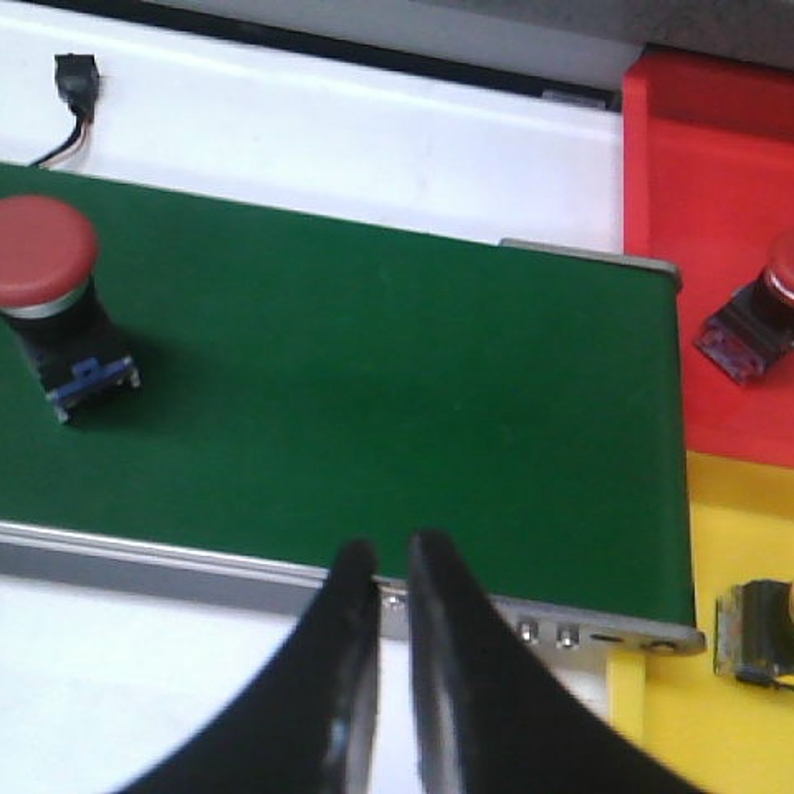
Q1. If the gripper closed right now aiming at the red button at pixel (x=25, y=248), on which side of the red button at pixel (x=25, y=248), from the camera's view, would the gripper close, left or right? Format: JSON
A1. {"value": "right"}

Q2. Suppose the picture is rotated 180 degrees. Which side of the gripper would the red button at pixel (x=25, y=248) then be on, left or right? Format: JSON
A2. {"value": "right"}

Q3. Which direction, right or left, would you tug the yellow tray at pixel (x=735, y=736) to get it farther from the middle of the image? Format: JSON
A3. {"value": "right"}

